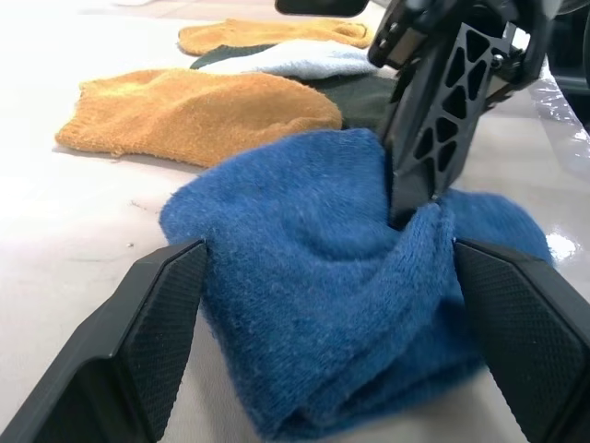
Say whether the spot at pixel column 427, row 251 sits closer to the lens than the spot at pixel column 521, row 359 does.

no

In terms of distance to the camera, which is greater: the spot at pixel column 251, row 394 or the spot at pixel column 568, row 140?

the spot at pixel column 568, row 140

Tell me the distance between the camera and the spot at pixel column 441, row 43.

roughly 120 mm

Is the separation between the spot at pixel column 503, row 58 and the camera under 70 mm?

no

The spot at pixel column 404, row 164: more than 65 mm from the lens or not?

yes

